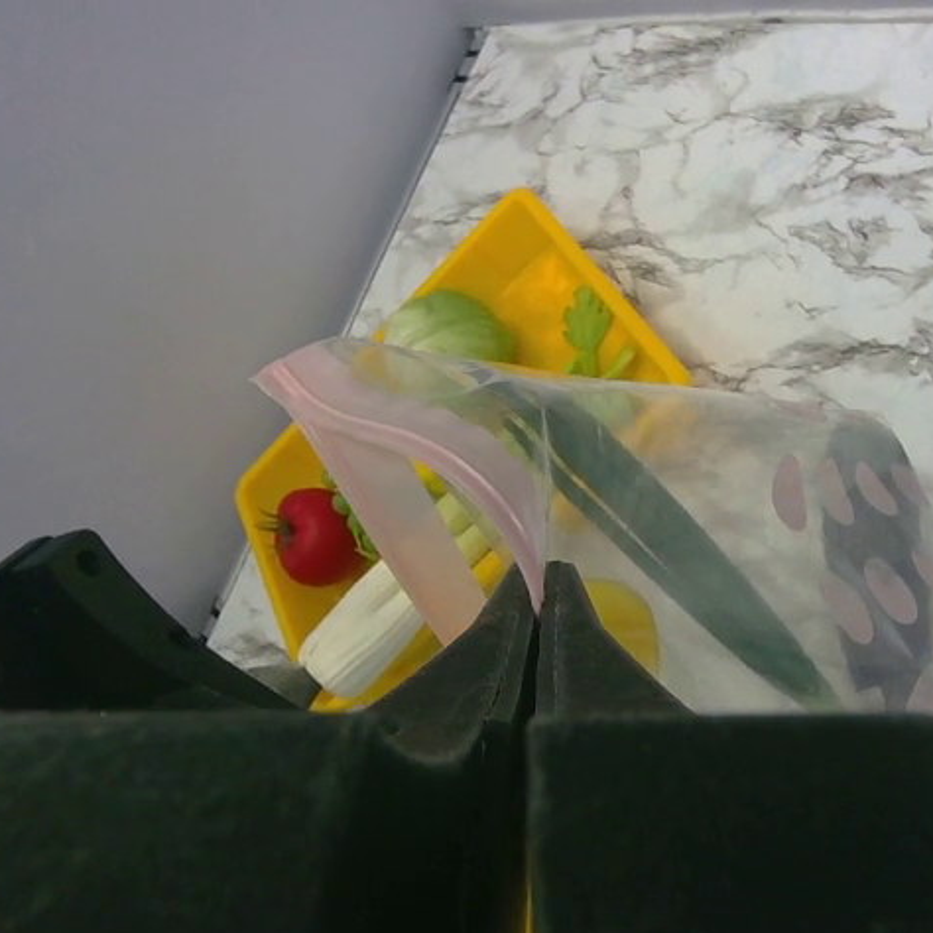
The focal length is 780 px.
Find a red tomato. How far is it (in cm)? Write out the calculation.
Pixel: (317, 550)
Edges: (293, 493), (331, 584)
Size in the image = sqrt((331 - 293)^2 + (584 - 493)^2) = 99 px
Actual size ≈ 8.0 cm
Depth = focal length * actual size / size in the image = 780 * 8.0 / 99 = 63.0 cm
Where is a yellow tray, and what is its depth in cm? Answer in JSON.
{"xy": [518, 264], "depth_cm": 64.8}
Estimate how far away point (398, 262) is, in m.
0.752
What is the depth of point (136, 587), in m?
0.217
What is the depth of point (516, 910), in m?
0.071
